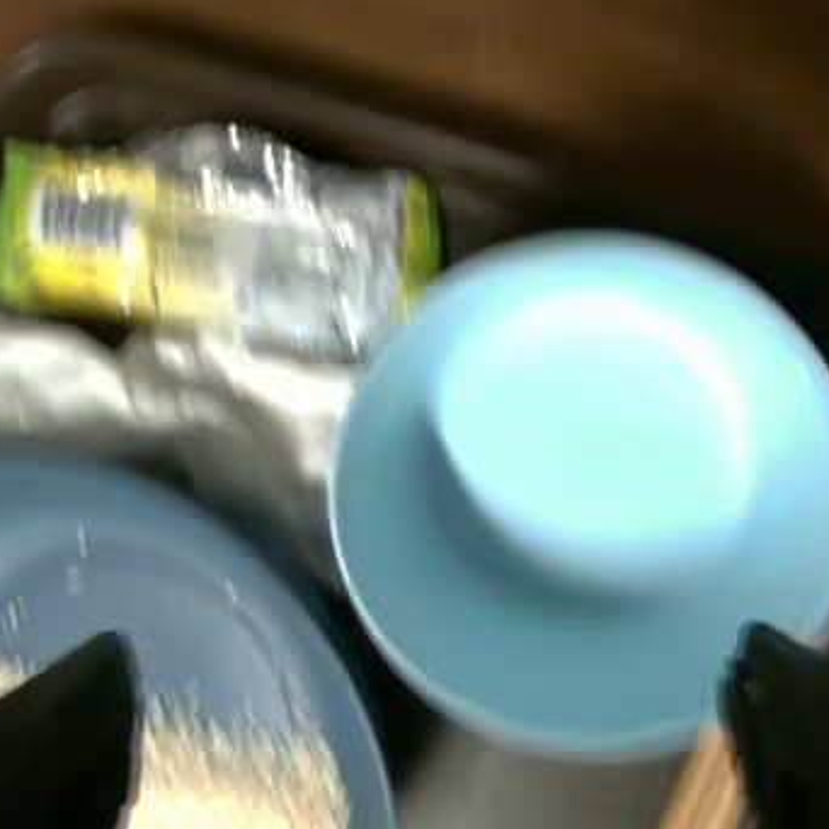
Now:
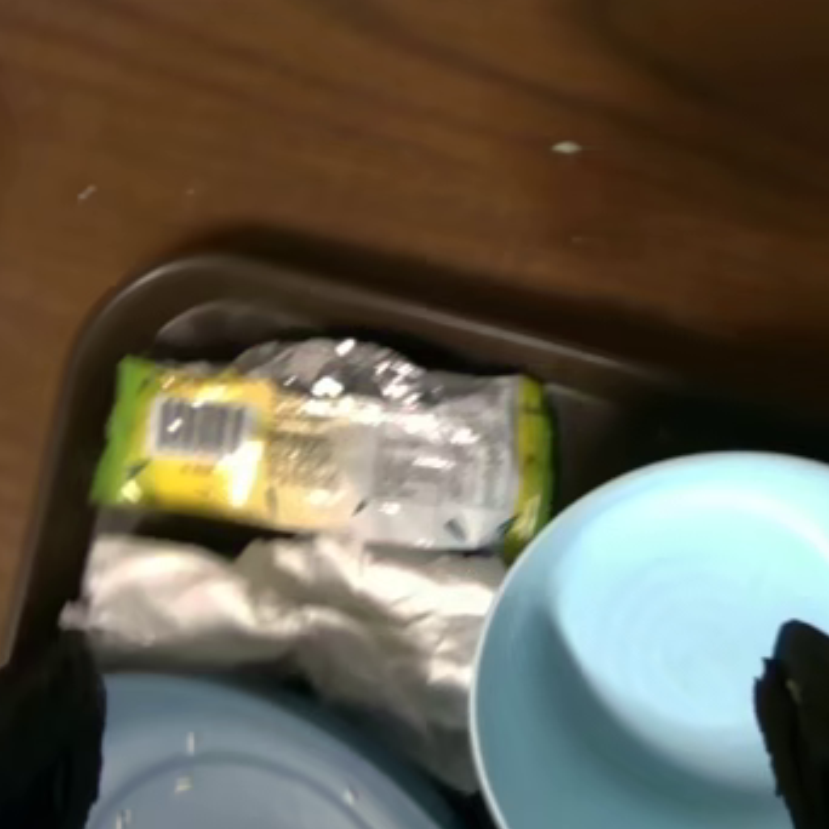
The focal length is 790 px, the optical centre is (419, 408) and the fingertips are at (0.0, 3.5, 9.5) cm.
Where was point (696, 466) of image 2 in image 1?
[560, 264]
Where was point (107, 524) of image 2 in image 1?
out of view
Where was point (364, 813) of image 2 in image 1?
[249, 612]
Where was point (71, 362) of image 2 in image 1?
out of view
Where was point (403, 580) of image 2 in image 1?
[282, 378]
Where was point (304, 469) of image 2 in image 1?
[187, 264]
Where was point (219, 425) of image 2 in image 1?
[101, 216]
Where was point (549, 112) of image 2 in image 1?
out of view
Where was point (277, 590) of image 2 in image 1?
[157, 385]
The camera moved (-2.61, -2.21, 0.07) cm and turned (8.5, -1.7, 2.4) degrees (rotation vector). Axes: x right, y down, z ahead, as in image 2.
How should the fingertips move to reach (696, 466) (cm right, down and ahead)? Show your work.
In image 1: (560, 264)
Lens distortion: small
Corrected for the turn = (560, 264) rotated by (-8.5, 1.7, -2.4) degrees = (578, 376)
Parallax in x = 578 − 696 = -118 px
Pixels from centre = 578 − 419 = 159 px
Depth = (focal length × move right − pixels from centre × move ahead) ÷ parallax = (790 × (-2.61) − 159 × 0.07) ÷ (-118) = (-2061.9 − 11.13) ÷ (-118) = -2073.03 ÷ (-118) = 17.6 cm
Right of the camera = (x − centre x) × depth ÷ focal length = (696 − 419) × 17.6 ÷ 790 = 6.2 cm
Down from the camera = (y − centre y) × depth ÷ focal length = (466 − 408) × 17.6 ÷ 790 = 1.3 cm
Offset = (right, down, depth) − fingertips = (6.2, 1.3, 17.6) − (0.0, 3.5, 9.5) = (6.2, -2.2, 8.1) cm
Would closing now pinch that exact spot? no
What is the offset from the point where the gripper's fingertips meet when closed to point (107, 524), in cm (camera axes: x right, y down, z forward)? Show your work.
In image 1: out of view, so can't triangulate
Estimated depth ≈ 23.4 cm
Right of the camera = (x − centre x) × depth ÷ focal length = (107 − 419) × 23.4 ÷ 790 = -9.2 cm
Down from the camera = (y − centre y) × depth ÷ focal length = (524 − 408) × 23.4 ÷ 790 = 3.4 cm
Offset = (right, down, depth) − fingertips = (-9.2, 3.4, 23.4) − (0.0, 3.5, 9.5) = (-9.2, -0.1, 13.9) cm
Would closing now pinch that exact spot? no
